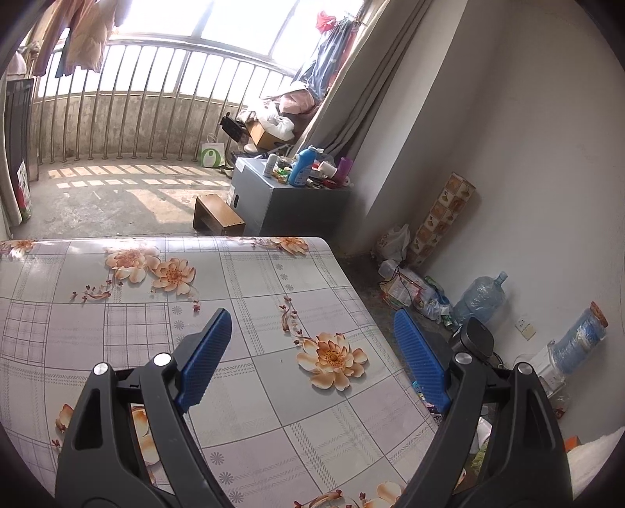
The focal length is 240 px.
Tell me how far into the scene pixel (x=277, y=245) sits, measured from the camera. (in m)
about 0.494 meters
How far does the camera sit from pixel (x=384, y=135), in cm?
about 126.2 centimeters
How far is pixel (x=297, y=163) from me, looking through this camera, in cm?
about 101.4 centimeters
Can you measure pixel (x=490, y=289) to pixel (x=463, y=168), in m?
about 0.874 meters
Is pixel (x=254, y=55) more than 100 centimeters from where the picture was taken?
yes
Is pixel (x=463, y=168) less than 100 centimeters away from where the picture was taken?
no
